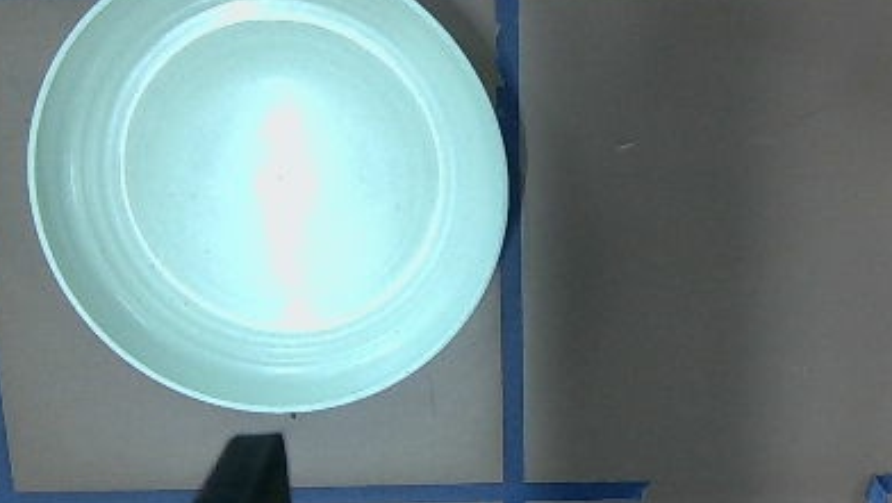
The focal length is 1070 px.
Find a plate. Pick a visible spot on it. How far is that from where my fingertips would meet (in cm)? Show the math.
Where the fingertips would meet: pixel (606, 457), depth: about 15.9 cm
Plate: pixel (271, 171), depth: about 45.7 cm
Forward = object depth - fingertip depth = 45.7 - 15.9 = 29.8 cm
Right of the fingertips: about -12.2 cm
Down from the fingertips: about -5.0 cm
Straight-line distance = sqrt(forward^2 + right^2 + down^2) = sqrt(29.8^2 + (-12.2)^2 + (-5.0)^2) = 32.6 cm
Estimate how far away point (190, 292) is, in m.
0.467
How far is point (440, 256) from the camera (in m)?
0.461
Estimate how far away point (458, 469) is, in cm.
49.6
